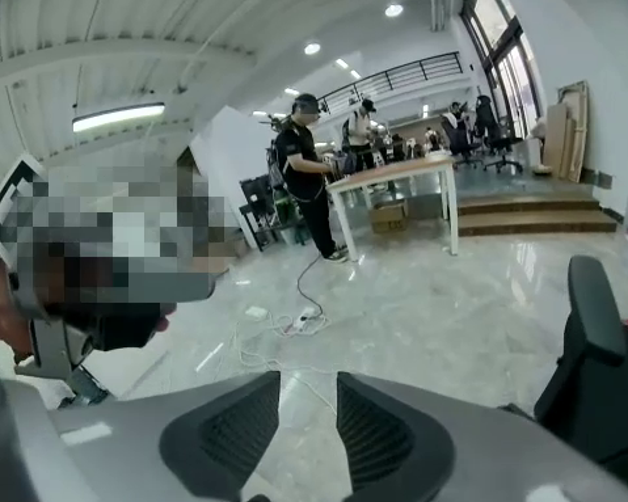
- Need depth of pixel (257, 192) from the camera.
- About 426 cm
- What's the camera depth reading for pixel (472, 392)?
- About 55 cm
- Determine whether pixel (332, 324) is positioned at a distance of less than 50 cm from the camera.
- No
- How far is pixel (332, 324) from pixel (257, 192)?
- About 378 cm
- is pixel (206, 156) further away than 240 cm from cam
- Yes
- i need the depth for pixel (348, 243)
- About 188 cm
